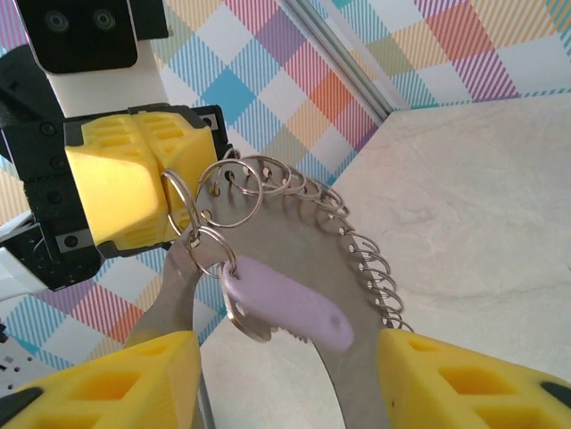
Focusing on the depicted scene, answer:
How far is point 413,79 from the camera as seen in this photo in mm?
713

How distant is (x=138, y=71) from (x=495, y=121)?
55.8cm

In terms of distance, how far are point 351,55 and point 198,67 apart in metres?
0.345

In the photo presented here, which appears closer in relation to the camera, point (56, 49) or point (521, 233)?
point (56, 49)

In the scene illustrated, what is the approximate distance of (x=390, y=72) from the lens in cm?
74.8

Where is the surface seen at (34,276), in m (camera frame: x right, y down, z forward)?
(-0.193, 0.048, 0.272)

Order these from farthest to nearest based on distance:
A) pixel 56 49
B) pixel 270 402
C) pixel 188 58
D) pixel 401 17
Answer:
pixel 188 58 > pixel 401 17 > pixel 270 402 > pixel 56 49

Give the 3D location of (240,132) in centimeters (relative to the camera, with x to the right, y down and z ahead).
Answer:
(-9.0, -18.3, 77.3)

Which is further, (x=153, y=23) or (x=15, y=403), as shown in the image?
(x=153, y=23)

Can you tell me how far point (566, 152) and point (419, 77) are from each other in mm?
346

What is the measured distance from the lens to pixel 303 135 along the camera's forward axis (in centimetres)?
82.7

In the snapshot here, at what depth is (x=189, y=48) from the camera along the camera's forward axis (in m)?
0.705

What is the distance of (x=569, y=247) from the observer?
348mm

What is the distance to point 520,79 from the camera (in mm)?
538

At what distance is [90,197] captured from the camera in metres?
0.114

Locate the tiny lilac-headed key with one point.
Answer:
[290,308]

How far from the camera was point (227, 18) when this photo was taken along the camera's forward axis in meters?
0.718

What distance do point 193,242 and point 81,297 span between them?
0.745 metres
